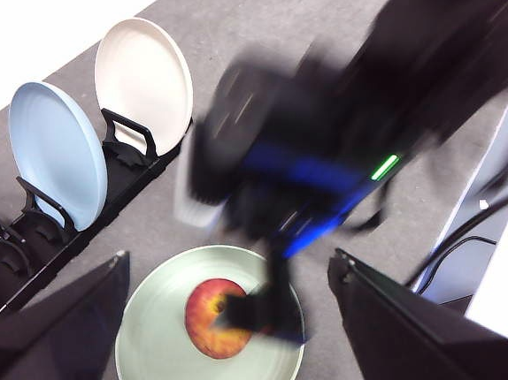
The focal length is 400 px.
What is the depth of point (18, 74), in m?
0.811
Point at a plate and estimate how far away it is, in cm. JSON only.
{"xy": [54, 141], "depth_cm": 53.9}
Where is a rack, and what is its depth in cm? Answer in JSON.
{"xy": [26, 250], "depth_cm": 53.6}
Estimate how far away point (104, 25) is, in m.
0.904
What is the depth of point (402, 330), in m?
0.089
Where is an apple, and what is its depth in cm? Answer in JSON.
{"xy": [219, 343], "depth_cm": 41.4}
